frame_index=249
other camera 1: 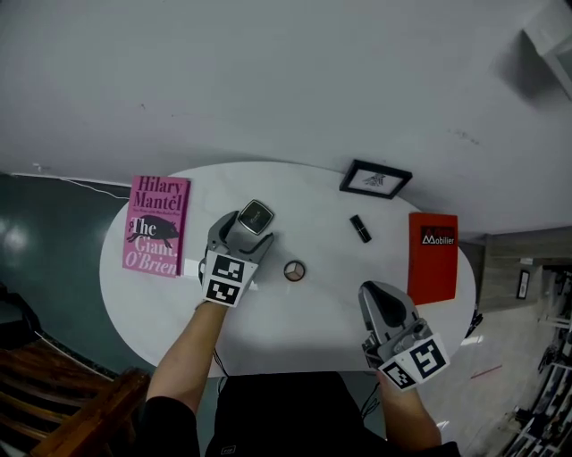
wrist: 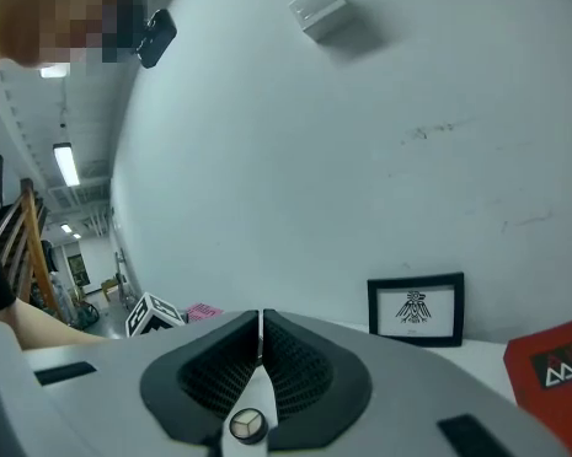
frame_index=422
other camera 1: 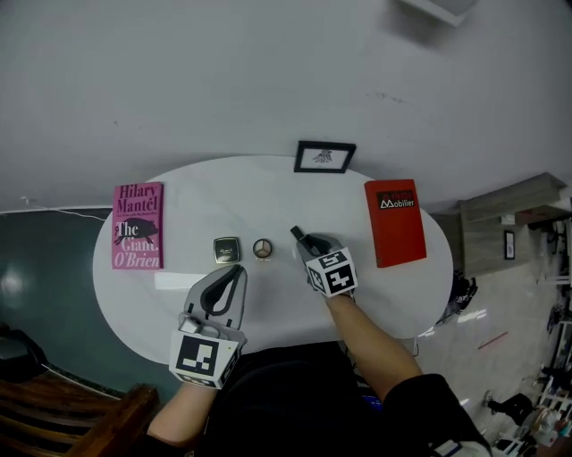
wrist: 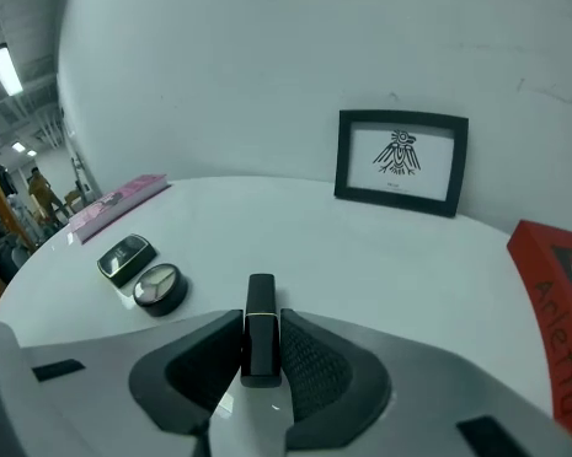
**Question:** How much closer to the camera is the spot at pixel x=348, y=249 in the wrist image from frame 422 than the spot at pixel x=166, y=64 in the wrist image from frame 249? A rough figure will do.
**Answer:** 355 millimeters.

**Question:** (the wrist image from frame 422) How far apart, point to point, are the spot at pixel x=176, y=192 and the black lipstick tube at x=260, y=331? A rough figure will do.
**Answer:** About 357 millimeters.

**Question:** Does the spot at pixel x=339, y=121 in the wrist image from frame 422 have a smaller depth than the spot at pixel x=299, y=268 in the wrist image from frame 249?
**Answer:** Yes.

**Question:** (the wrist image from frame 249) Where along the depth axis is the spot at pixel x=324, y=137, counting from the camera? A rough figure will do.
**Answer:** About 303 millimeters.

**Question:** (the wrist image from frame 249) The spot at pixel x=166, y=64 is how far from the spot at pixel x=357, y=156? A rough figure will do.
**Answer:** About 894 millimeters.

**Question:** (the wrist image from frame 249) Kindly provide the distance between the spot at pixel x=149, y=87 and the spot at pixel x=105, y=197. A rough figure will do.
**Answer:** About 3406 millimeters.

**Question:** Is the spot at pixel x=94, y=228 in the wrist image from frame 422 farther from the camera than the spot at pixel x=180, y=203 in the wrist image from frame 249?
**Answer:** No.

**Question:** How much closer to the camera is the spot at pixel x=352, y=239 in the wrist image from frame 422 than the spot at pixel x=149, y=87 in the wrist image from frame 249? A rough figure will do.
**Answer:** 478 millimeters.

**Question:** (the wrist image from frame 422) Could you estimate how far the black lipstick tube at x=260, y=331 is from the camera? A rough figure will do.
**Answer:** About 108 millimeters.

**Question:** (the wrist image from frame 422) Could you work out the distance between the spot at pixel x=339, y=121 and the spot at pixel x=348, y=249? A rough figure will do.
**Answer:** About 160 millimeters.

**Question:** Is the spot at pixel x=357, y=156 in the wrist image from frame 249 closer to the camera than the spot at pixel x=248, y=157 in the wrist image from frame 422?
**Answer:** Yes.

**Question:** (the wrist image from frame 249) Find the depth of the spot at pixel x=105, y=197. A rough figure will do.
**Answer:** About 2599 millimeters.

